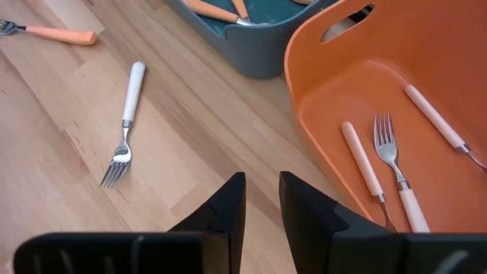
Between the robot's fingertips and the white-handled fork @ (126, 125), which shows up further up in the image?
the white-handled fork @ (126, 125)
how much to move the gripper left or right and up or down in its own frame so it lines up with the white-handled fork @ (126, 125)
left by 6.1 in; down by 1.5 in
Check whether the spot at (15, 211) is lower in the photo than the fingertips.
yes
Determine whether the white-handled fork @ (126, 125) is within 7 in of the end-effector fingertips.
no
